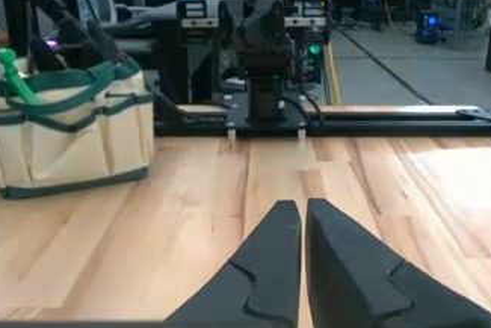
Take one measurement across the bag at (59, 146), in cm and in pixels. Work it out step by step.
True size: about 13.6 cm
Opposite edges: (52, 73), (64, 190)
Size in the image = sqrt((64 - 52)^2 + (190 - 73)^2) = 118 px
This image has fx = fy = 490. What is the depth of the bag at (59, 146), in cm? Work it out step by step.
Distance = focal length * true size / size in the image = 490 * 13.6 / 118 = 56.5 cm
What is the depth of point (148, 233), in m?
0.483
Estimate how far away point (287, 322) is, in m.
0.058
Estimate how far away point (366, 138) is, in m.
0.754
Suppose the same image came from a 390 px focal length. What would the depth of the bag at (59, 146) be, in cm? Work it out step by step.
Distance = focal length * true size / size in the image = 390 * 13.6 / 118 = 44.9 cm
